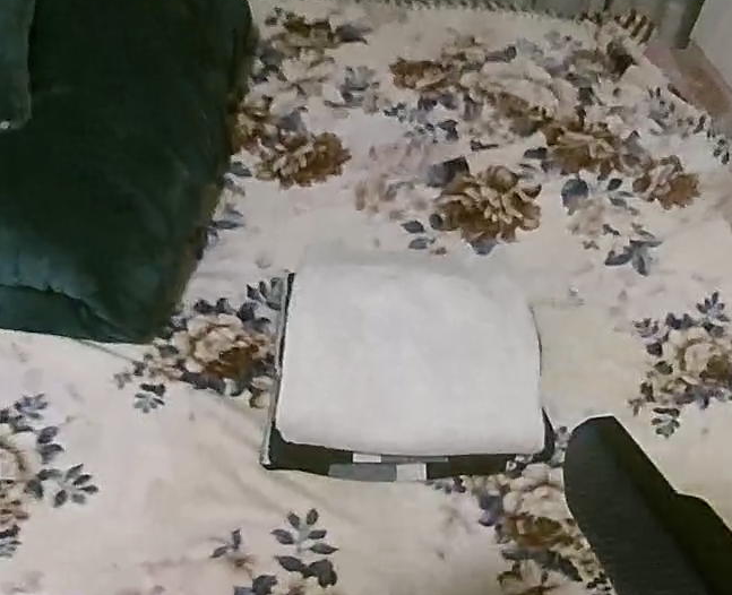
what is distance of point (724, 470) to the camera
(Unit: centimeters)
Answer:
69.4 cm
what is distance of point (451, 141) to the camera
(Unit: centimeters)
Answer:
102.7 cm
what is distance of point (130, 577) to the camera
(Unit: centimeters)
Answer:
58.2 cm
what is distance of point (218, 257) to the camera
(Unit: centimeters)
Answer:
86.2 cm
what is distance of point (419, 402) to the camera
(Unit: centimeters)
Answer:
64.3 cm
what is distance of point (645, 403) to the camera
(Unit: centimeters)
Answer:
75.0 cm
